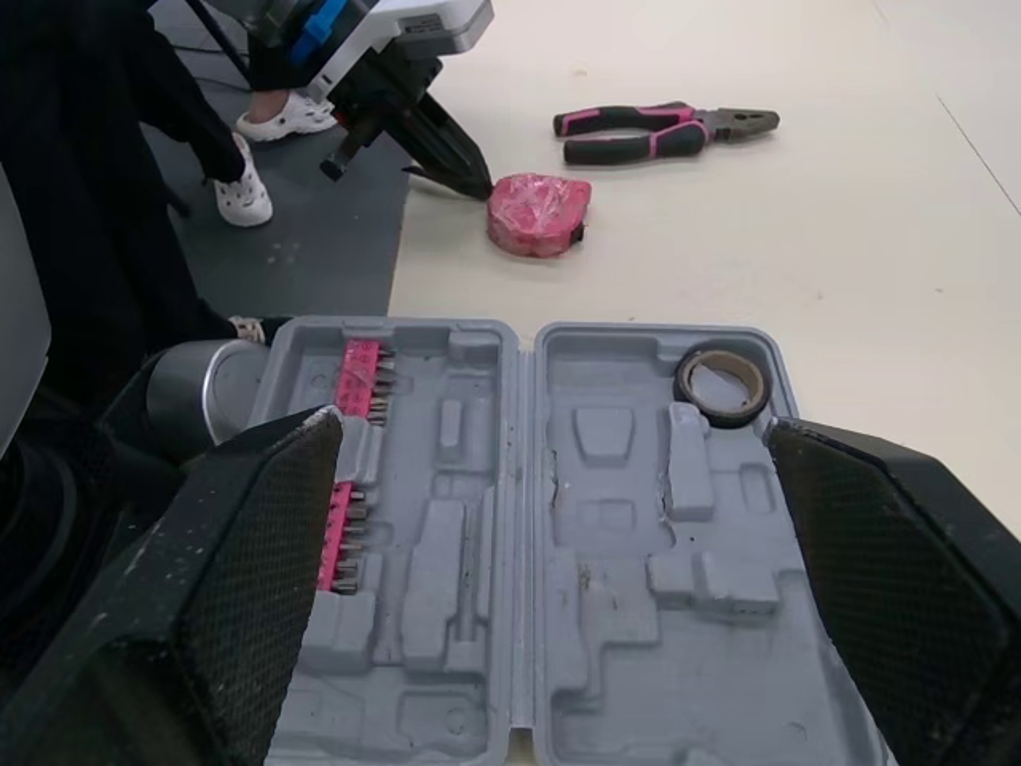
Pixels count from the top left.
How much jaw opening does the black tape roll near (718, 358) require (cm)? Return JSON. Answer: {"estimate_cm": 4.3}
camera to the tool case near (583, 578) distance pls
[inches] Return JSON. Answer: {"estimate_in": 9.8}
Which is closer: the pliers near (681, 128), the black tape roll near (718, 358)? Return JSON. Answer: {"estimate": "black tape roll"}
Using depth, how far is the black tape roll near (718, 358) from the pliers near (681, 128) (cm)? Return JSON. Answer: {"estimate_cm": 19.1}
